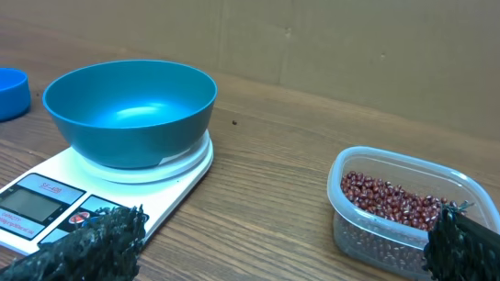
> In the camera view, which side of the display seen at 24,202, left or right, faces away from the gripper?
Left
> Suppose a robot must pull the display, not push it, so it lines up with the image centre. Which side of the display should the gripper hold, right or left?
Right
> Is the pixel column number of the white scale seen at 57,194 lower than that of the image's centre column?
Yes
